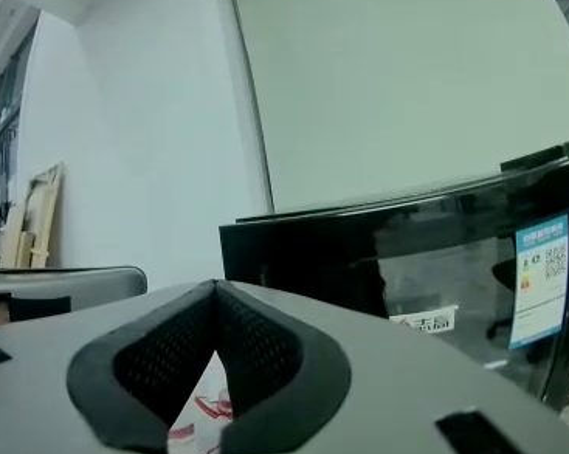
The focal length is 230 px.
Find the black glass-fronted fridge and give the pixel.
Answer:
[422,230]

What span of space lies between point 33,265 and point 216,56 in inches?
70.12

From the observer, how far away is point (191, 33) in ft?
2.545

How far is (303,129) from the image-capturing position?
88.2 cm

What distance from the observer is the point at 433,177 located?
32.40 inches

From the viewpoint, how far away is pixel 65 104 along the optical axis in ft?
3.307

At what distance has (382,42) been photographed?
2.525ft

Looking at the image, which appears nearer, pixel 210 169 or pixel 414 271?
pixel 414 271

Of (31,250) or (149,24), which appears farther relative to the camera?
(31,250)

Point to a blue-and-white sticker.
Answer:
(540, 279)

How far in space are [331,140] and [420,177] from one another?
0.358 m

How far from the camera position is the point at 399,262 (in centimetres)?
21.4

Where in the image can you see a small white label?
[431,319]

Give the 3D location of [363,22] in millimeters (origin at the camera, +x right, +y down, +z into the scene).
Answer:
(391, -816, 765)

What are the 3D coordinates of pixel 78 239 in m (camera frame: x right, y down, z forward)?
(-1.228, 0.144, 1.097)

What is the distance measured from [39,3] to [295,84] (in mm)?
2045

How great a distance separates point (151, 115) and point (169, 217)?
499 millimetres

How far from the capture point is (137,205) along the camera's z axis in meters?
0.956

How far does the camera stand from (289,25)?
32.25 inches
